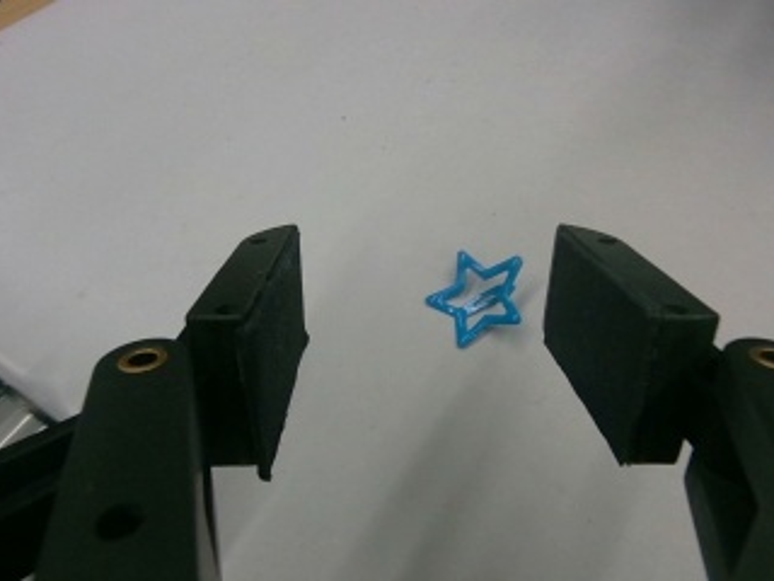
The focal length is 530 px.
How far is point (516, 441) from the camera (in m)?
0.142
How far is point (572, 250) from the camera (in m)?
0.098
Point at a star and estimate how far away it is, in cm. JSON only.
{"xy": [494, 296], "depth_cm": 16.7}
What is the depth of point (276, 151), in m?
0.223
